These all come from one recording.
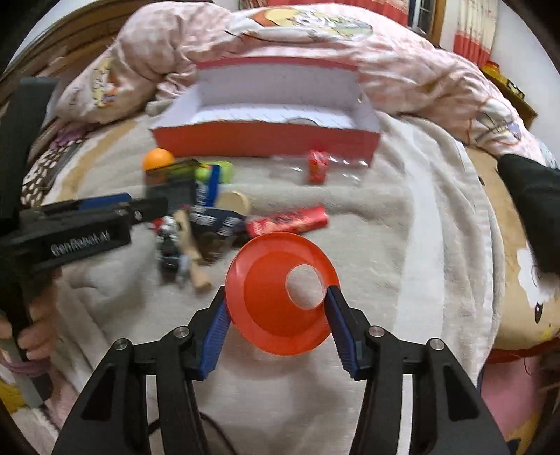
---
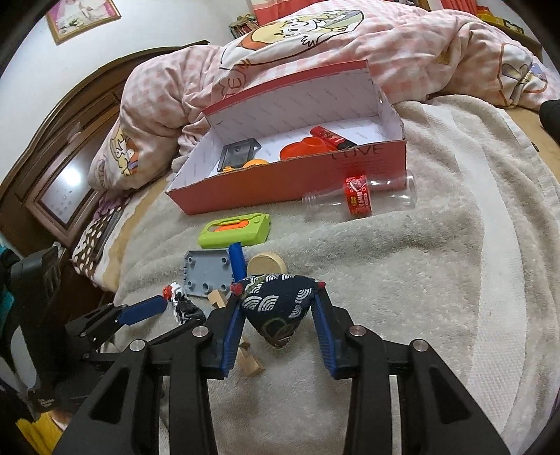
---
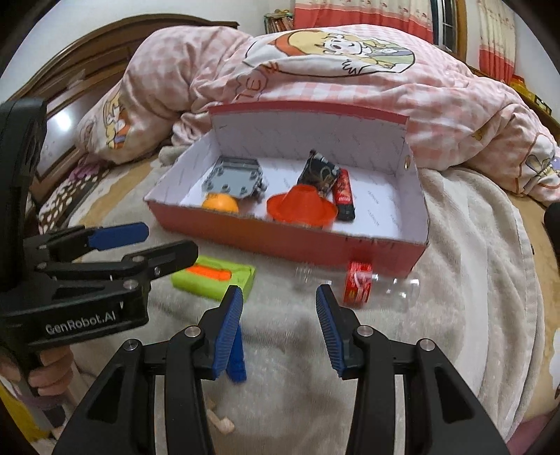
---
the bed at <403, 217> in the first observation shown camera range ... 0.18 m
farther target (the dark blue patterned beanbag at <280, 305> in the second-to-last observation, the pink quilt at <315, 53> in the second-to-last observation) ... The pink quilt
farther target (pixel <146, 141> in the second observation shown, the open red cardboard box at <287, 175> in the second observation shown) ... Pixel <146, 141> in the second observation shown
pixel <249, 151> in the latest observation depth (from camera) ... 0.31 m
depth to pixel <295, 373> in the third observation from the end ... 0.13 m
